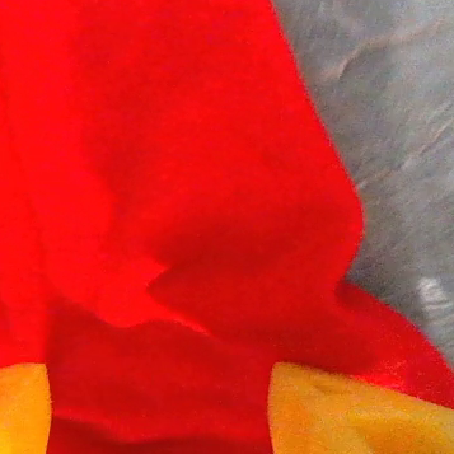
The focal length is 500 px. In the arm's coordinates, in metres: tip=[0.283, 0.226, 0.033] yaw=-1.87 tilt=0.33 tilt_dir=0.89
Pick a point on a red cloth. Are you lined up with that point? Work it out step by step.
Red cloth: pixel (37, 141)
Where the gripper would land: (169, 361)
Offset right in the image ≈ -0.027 m
Offset up in the image ≈ 0.043 m
Image right, in the arm's axes = (cos(yaw), sin(yaw)) = (cos(-1.87), sin(-1.87)) = (-0.295, -0.956)
Image up, in the arm's axes = (-sin(yaw), cos(yaw)) = (0.956, -0.295)
Move = offset right · image right + offset up · image up = -0.027 · (-0.295, -0.956) + 0.043 · (0.956, -0.295) = (0.049, 0.013) m
New position = tip + move = (0.283, 0.226) + (0.049, 0.013) = (0.332, 0.239) m
Distance to move = √(0.049² + 0.013²) = 0.051 m
Lined up (within 0.02 m)? 0.051 ≥ 0.02, so no
